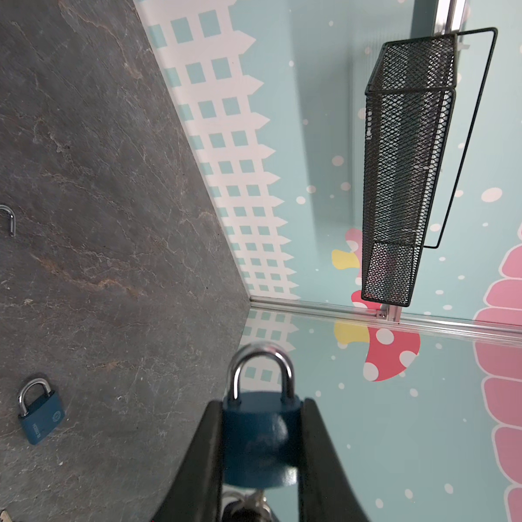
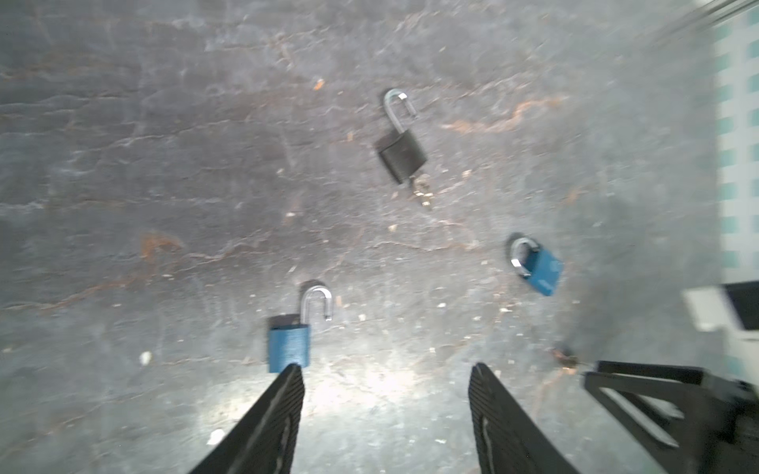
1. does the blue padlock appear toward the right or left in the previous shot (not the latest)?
left
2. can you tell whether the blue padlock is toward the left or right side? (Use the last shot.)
right
